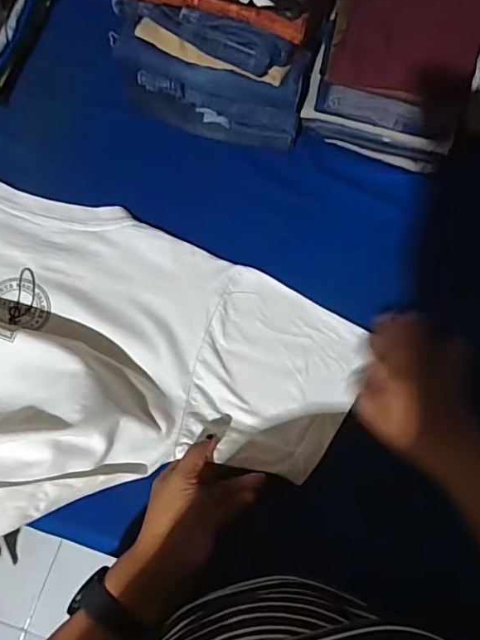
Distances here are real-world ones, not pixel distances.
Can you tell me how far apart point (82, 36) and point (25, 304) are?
33.2 cm

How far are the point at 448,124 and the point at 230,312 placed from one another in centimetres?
32.1

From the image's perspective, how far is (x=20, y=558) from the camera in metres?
1.21

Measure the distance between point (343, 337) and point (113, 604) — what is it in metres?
0.33

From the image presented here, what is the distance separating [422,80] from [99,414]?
478 mm

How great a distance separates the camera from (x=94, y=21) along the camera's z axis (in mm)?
598

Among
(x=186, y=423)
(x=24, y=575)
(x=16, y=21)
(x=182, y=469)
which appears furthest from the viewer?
(x=24, y=575)

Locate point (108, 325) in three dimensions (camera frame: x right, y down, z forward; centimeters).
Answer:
(-14.3, 0.8, 52.7)

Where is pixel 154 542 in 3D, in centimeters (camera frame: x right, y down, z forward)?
(-6.9, 18.1, 37.6)

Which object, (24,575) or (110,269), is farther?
(24,575)

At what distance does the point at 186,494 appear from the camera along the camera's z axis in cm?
40.1

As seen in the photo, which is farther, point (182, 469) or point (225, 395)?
point (225, 395)

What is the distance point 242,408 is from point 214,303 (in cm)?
12.0

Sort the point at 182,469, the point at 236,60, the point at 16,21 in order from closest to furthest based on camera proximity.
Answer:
the point at 182,469 → the point at 236,60 → the point at 16,21

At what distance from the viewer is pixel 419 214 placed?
1.887 feet

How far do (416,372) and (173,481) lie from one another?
0.24 m

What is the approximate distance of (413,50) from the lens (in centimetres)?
51.9

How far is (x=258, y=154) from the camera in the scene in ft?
2.05

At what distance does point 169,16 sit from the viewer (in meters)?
0.53

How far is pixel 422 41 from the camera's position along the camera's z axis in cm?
51.7

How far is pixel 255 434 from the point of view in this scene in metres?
0.48

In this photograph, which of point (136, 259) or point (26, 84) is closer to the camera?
point (136, 259)

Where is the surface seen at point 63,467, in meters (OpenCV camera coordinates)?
(-0.153, 0.129, 0.410)
